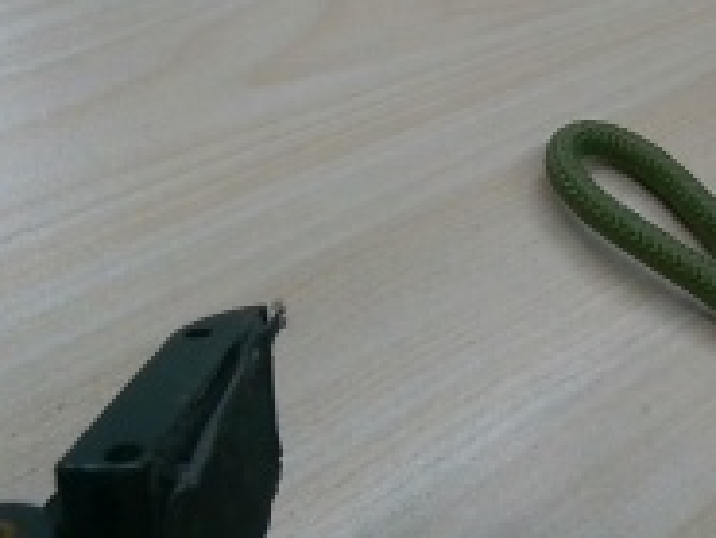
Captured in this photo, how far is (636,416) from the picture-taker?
5.72 inches

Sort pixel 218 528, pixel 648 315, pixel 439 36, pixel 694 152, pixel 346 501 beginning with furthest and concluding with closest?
pixel 439 36, pixel 694 152, pixel 648 315, pixel 346 501, pixel 218 528

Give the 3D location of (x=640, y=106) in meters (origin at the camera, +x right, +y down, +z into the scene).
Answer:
(0.069, -0.040, 0.200)

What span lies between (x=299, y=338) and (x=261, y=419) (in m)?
0.061

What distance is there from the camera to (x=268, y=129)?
0.189m

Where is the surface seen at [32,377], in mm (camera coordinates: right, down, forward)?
(-54, 18, 148)

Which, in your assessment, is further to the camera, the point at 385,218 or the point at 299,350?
the point at 385,218

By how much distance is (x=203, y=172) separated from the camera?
18.0 centimetres

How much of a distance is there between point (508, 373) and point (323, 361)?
0.110ft

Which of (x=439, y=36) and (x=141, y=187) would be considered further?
(x=439, y=36)

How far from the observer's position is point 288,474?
13.7 cm

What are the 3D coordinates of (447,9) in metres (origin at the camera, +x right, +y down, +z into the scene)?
(0.024, -0.068, 0.221)

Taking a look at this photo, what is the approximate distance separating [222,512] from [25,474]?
6.9 cm

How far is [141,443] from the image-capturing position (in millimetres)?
71

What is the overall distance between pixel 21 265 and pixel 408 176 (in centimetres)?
7.7

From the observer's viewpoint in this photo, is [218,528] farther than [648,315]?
No

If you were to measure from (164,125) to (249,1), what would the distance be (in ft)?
0.163

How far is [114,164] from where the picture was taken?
18.1 cm

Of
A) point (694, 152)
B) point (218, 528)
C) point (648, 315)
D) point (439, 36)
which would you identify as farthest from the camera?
point (439, 36)

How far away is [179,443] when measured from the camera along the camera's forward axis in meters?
0.073

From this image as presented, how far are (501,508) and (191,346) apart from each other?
6.8cm

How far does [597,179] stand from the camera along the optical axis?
0.181 metres

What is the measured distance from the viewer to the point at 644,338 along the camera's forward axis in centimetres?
15.6
